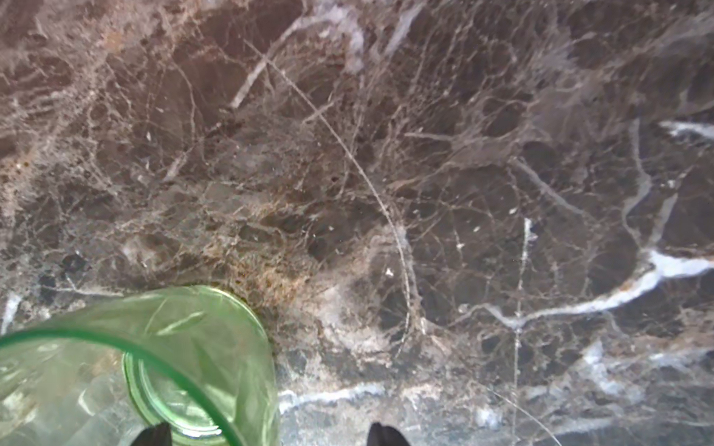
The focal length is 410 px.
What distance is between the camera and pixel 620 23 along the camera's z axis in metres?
0.169

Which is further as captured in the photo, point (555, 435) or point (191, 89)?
point (555, 435)

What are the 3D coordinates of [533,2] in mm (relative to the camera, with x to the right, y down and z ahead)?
(61, -75, 165)

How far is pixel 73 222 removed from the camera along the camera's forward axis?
0.506 ft

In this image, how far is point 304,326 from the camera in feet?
0.544

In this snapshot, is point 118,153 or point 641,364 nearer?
point 118,153

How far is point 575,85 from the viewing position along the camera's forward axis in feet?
0.554

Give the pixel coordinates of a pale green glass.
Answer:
[16,439]

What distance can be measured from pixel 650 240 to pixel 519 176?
49 millimetres

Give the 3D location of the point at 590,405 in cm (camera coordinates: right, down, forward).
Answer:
(8.3, 6.3, 17.7)

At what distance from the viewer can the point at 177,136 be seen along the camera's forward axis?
15.6 centimetres

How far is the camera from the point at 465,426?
17.4cm

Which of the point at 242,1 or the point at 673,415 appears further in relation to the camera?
the point at 673,415

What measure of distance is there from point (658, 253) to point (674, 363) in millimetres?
38

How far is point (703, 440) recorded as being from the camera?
18.1 centimetres

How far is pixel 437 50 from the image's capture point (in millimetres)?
164

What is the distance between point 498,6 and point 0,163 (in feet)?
0.691
